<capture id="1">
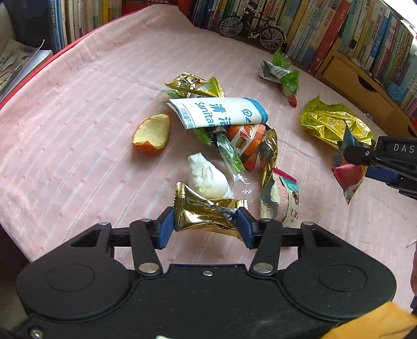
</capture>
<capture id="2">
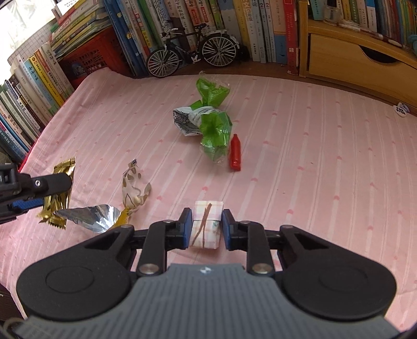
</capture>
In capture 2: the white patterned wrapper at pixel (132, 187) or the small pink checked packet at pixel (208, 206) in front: The small pink checked packet.
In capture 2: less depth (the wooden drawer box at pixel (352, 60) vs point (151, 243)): Point (151, 243).
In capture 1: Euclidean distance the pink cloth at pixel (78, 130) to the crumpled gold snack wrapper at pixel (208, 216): 0.21 m.
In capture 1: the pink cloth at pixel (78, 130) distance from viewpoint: 0.22 m.
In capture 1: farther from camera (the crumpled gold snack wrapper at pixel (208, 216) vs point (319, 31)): Point (319, 31).
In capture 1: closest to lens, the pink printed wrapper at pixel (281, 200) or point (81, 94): The pink printed wrapper at pixel (281, 200).
